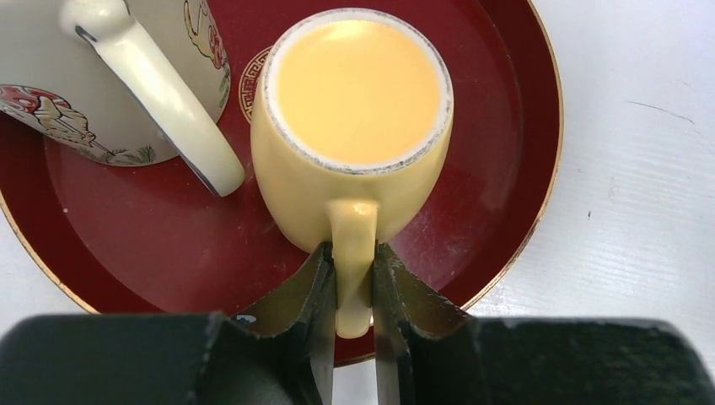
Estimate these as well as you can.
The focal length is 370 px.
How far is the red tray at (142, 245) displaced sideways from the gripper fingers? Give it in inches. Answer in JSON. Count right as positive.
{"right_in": -4.4}
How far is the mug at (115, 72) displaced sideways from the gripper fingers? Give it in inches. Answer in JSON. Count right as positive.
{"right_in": -3.0}
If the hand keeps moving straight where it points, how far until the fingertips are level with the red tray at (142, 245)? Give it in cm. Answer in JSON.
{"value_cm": 2.3}
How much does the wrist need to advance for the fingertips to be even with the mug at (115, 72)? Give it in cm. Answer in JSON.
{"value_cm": 2.2}
